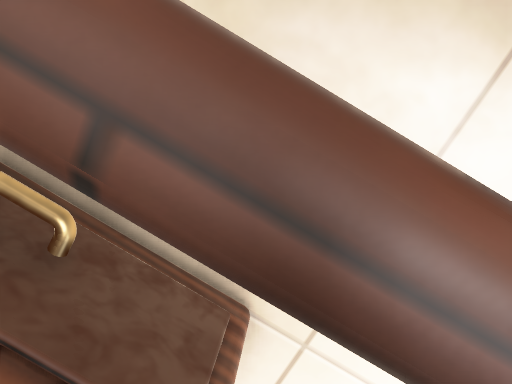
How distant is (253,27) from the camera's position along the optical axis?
0.428 m

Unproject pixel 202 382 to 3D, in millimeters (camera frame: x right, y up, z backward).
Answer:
(-40, -142, -330)

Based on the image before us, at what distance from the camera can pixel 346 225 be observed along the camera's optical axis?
30 millimetres

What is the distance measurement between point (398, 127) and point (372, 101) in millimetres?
36

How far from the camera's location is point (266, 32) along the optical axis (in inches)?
16.82

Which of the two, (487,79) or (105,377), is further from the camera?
(487,79)

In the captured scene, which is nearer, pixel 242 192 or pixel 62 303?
pixel 242 192

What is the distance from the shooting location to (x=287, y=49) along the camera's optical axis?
429 millimetres

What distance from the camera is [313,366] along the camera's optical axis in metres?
0.501

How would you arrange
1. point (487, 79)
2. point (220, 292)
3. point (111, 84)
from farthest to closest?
1. point (220, 292)
2. point (487, 79)
3. point (111, 84)

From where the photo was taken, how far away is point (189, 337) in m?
0.369

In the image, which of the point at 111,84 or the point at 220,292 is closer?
the point at 111,84

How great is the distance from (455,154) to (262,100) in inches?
17.67

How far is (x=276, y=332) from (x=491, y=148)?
0.294 meters

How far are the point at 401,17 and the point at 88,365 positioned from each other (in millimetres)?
388

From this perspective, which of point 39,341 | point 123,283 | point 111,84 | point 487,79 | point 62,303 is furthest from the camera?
point 487,79

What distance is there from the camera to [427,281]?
0.031 meters

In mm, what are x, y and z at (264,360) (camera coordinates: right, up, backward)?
(10, -192, -506)

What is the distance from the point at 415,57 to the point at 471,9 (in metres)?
0.062

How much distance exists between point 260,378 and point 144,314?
21.0 centimetres

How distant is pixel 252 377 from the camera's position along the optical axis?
51.2cm

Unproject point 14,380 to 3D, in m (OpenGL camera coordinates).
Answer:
(-0.142, -0.111, -0.260)

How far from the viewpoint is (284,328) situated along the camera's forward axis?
1.622 feet
